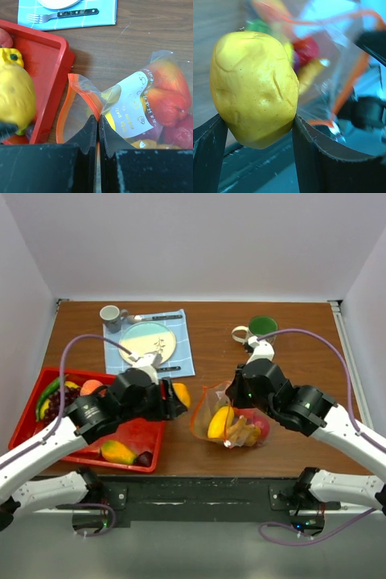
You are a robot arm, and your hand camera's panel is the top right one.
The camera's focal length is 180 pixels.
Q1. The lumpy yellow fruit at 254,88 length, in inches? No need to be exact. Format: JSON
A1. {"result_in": 3}

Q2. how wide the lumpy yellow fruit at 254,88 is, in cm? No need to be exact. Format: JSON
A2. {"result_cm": 6}

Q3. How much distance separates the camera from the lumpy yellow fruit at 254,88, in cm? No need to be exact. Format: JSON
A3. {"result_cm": 10}

